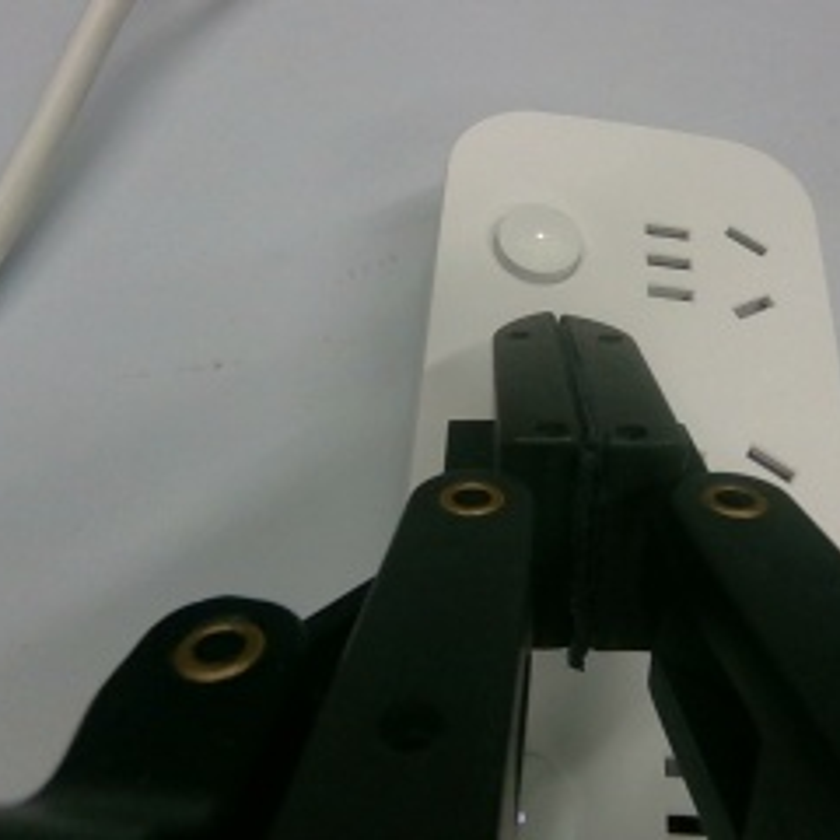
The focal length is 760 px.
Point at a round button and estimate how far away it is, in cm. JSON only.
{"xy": [540, 239], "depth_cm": 12.7}
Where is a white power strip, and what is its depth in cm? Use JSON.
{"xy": [628, 225], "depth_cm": 13.3}
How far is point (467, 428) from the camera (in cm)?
9.6
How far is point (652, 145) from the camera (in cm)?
14.3
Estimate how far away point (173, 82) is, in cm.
17.8
